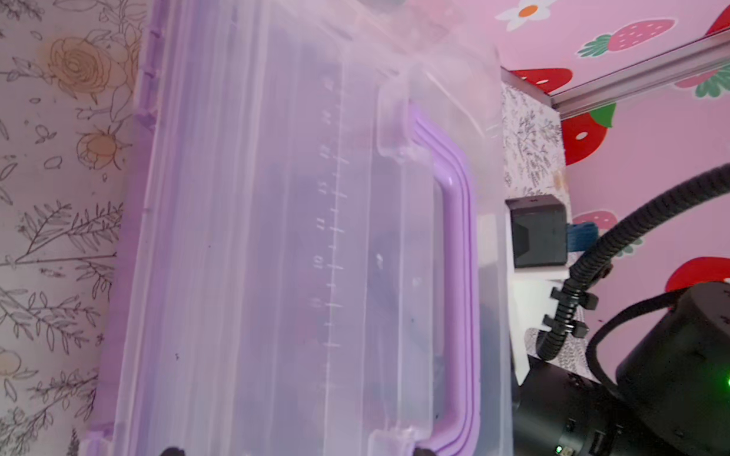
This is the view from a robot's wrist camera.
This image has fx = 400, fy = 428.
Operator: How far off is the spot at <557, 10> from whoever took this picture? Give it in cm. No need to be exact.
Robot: 49cm
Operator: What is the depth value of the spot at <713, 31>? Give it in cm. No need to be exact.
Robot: 59cm
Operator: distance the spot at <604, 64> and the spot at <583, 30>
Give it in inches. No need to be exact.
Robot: 5in
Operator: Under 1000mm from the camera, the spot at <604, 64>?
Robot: yes
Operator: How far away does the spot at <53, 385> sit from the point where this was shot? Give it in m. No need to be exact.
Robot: 0.15m
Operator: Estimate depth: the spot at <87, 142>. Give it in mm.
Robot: 177mm
